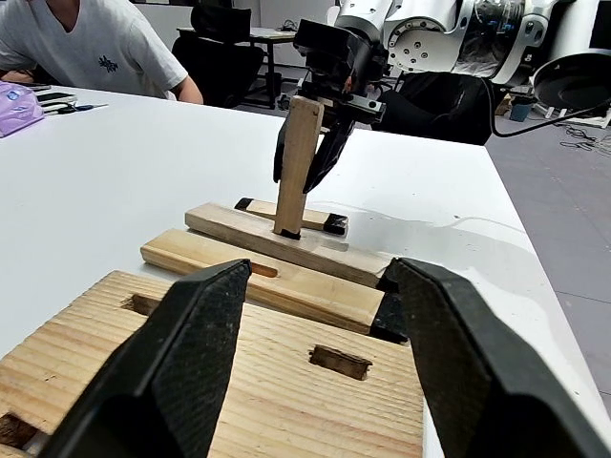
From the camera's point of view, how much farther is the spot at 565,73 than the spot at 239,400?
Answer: 7.1 centimetres.
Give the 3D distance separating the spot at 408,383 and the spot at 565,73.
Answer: 27.3 centimetres.
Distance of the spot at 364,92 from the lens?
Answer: 27.4 centimetres.
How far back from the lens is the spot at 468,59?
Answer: 26.7 centimetres.
